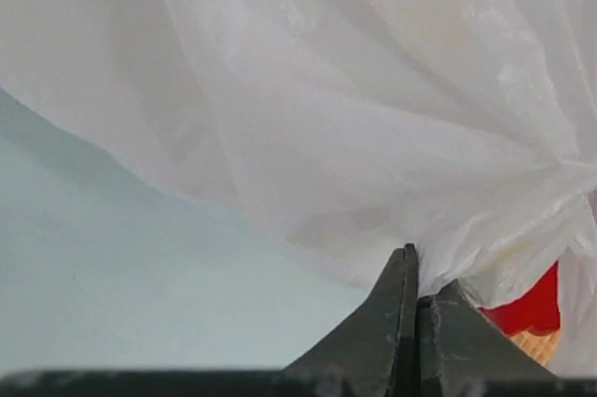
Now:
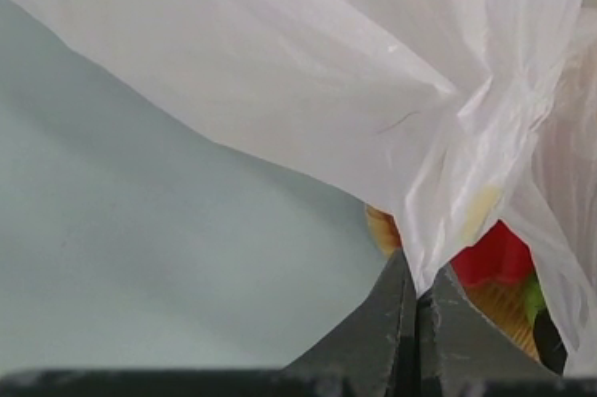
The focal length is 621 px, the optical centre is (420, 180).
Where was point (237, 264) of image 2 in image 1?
[242, 303]
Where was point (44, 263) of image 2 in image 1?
[30, 295]
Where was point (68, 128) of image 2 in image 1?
[69, 150]
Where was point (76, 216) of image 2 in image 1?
[70, 246]
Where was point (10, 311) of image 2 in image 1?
out of view
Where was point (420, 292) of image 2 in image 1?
on the gripper
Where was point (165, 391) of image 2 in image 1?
on the gripper
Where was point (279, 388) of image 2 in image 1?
on the gripper
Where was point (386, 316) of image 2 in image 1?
on the gripper
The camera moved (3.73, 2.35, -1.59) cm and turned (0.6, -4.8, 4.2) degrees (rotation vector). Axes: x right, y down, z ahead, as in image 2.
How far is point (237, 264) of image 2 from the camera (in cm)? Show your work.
Same point in image 1: (242, 303)
Lens distortion: small
With the camera's turn undone = (242, 303) rotated by (-0.6, 4.8, -4.2) degrees = (306, 318)
Shift in x = 306 - 237 = 69 px
Pixels from centre = 306 - 420 = -114 px
Depth = (focal length * move right - pixels from centre * move ahead) / shift = (621 * 3.73 - (-114) * (-1.59)) / 69 = (2316.33 - 181.26) / 69 = 2135.07 / 69 = 30.9 cm
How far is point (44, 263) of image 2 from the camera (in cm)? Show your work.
Same point in image 1: (30, 295)
Lens distortion: small
With the camera's turn undone = (30, 295) rotated by (-0.6, 4.8, -4.2) degrees = (107, 321)
Shift in x = 107 - 44 = 63 px
Pixels from centre = 107 - 420 = -313 px
Depth = (focal length * move right - pixels from centre * move ahead) / shift = (621 * 3.73 - (-313) * (-1.59)) / 63 = (2316.33 - 497.67) / 63 = 1818.66 / 63 = 28.9 cm
